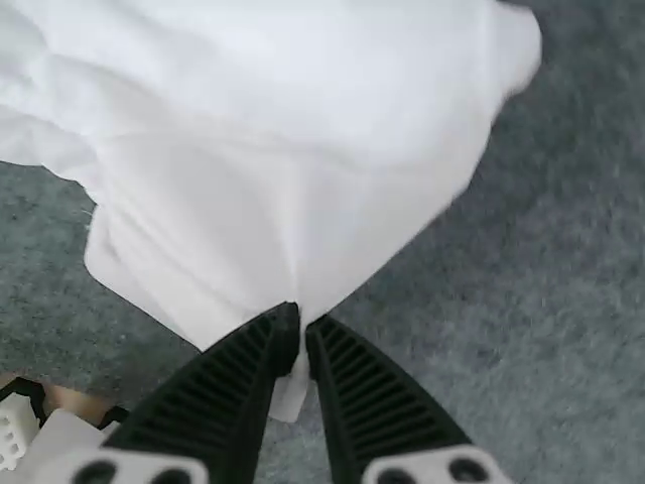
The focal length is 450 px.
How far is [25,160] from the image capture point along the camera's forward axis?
0.213 meters

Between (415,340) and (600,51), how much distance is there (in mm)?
185

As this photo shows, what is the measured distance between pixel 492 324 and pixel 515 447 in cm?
9.9

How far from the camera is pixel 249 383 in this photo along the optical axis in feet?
0.324

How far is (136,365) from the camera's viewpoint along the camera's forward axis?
25.8 centimetres

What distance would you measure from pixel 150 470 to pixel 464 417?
0.267 metres

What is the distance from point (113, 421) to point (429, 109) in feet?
0.774

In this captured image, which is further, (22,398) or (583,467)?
(583,467)

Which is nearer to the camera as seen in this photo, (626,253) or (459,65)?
(459,65)

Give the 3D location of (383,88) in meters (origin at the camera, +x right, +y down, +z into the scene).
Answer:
(0.023, -0.069, 0.203)

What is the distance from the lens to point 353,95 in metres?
0.203

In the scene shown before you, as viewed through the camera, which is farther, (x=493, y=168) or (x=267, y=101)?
(x=493, y=168)

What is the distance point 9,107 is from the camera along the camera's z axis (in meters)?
0.189

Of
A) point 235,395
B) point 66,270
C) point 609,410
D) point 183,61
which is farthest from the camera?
point 609,410

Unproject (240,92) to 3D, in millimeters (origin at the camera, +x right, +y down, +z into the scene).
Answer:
(-40, -66, 200)

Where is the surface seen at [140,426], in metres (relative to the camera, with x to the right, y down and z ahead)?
(-0.035, 0.033, 0.083)

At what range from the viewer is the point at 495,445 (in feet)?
1.009

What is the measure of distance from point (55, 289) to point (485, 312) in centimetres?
24.1

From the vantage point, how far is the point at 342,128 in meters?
0.205

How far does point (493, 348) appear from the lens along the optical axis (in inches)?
11.17

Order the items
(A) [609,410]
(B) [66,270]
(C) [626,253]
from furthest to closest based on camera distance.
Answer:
(A) [609,410]
(C) [626,253]
(B) [66,270]

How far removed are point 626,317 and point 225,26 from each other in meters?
0.285

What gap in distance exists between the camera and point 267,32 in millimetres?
196
